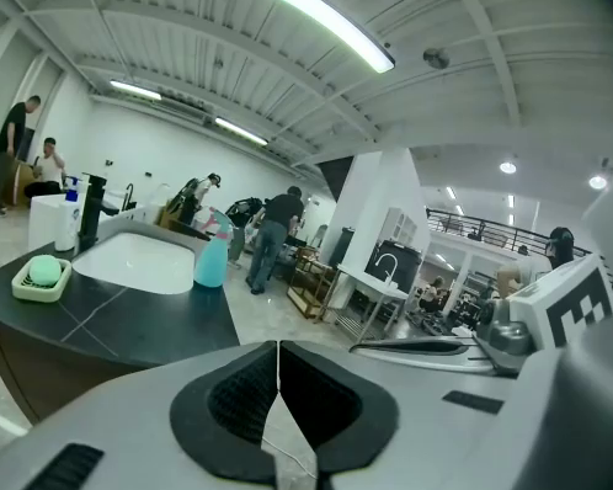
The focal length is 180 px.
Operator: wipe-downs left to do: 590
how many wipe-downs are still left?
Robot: there are 590 wipe-downs left.
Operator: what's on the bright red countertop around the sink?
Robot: the countertop is actually dark, nearly black, and it holds things like a soap dish and bottles.
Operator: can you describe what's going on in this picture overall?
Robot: it's a wide fisheye view of a big white indoor space with a sink counter in front and a black gripper at the bottom edge. several people are standing or working in the background, and there's a railed upper level on the right. long ceiling lights run across the exposed white roof.
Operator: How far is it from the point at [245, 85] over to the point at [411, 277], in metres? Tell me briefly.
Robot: The distance from the point at [245, 85] to the point at [411, 277] is 3.81 m.
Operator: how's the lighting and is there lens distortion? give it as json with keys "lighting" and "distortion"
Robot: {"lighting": "bright indoor ceiling lights", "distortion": "strong fisheye curve"}
